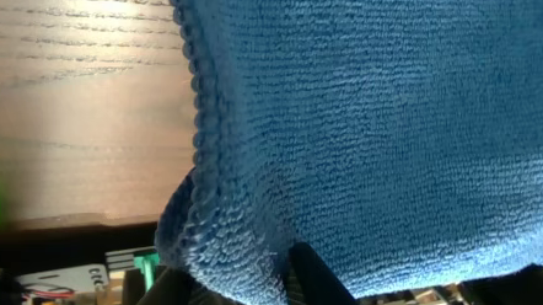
What movement along the gripper's own three axes takes its tips to the blue cloth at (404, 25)?
It needs 0.061 metres to the right, 0.039 metres up and 0.076 metres forward.
